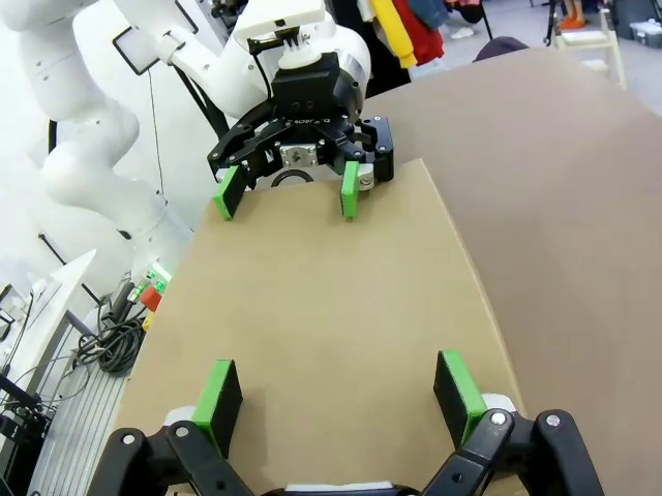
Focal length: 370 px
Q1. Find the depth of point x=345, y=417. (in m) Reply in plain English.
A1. Along the camera's viewing axis, point x=345, y=417 is 0.130 m out.

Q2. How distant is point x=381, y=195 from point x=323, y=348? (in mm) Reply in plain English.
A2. Taking depth into account, point x=323, y=348 and point x=381, y=195 are 128 mm apart.

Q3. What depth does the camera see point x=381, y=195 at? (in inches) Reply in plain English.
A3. The estimated depth of point x=381, y=195 from the camera is 10.3 in.

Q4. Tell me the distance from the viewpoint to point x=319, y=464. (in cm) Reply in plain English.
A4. Along the camera's viewing axis, point x=319, y=464 is 11.8 cm out.

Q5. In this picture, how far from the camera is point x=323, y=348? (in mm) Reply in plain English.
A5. Relative to the camera, point x=323, y=348 sits at a depth of 175 mm.

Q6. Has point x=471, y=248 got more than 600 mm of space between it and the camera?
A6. No

